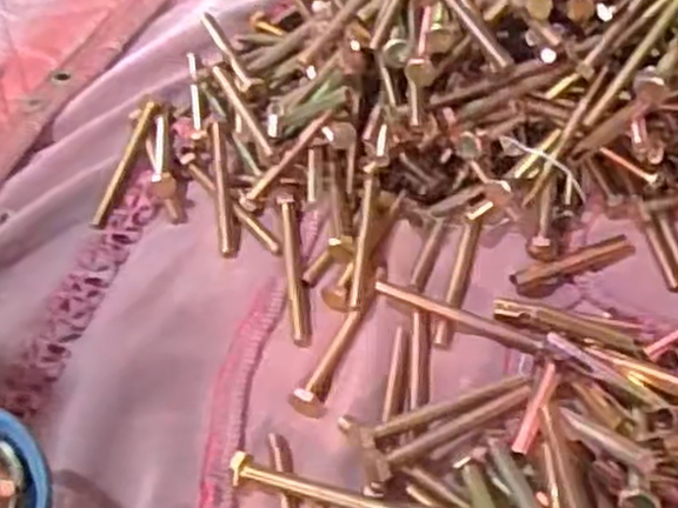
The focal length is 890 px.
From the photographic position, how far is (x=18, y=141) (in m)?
0.631

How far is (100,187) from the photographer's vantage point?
59.2 centimetres

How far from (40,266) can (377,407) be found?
22.9 cm

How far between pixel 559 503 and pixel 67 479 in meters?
0.237

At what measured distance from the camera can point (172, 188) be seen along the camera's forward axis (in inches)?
23.24

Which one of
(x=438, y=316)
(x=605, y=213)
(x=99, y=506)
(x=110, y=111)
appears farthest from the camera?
(x=110, y=111)

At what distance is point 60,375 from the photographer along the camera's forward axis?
0.510 meters

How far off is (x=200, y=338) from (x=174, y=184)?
0.412 ft

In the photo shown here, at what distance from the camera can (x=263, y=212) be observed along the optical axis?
57.7 cm

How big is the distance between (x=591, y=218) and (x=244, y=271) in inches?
8.80

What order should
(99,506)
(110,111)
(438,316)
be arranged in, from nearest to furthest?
(99,506) < (438,316) < (110,111)

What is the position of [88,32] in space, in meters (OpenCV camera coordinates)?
(-0.197, -0.175, 0.696)

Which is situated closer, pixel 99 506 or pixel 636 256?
pixel 99 506

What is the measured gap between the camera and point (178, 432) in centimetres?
47.3

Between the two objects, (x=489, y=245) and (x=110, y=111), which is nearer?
(x=489, y=245)

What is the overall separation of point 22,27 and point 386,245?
0.352m

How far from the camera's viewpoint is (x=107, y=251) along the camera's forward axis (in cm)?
56.4

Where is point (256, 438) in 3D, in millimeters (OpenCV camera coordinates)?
(-44, 97, 477)

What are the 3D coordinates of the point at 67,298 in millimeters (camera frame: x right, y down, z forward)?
(-162, 26, 539)

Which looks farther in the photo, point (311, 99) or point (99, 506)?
point (311, 99)

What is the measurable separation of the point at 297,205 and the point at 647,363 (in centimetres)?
23.2

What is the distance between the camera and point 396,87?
54.2 cm

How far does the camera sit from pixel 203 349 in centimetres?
50.8
